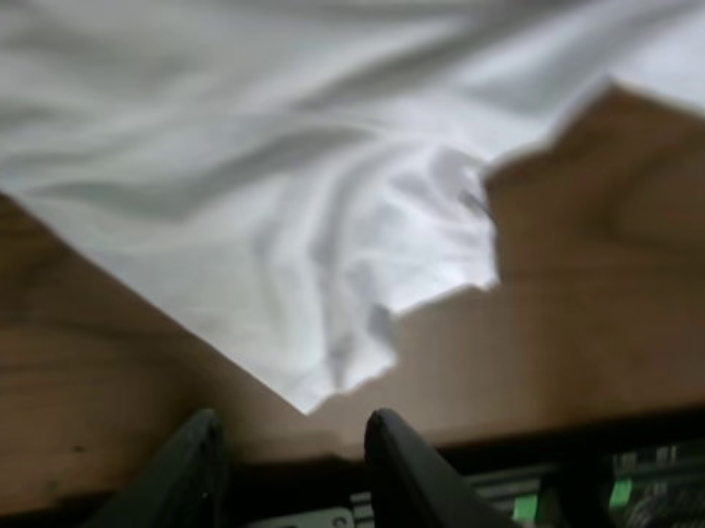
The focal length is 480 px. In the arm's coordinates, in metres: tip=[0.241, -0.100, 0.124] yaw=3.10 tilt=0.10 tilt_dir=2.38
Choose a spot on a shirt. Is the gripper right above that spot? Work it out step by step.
Shirt: pixel (307, 294)
Spot straight below the gripper: (271, 187)
Offset right in the image ≈ 0.017 m
Offset up in the image ≈ -0.058 m
Image right, in the arm's axes = (cos(yaw), sin(yaw)) = (cos(3.10), sin(3.10)) = (-0.999, 0.042)
Image up, in the arm's axes = (-sin(yaw), cos(yaw)) = (-0.042, -0.999)
Move = offset right · image right + offset up · image up = 0.017 · (-0.999, 0.042) + (-0.058) · (-0.042, -0.999) = (-0.015, 0.059) m
New position = tip + move = (0.241, -0.100) + (-0.015, 0.059) = (0.226, -0.041) m
Distance to move = √((-0.015)² + 0.059²) = 0.061 m
Lined up (within 0.02 m)? 0.061 ≥ 0.02, so no
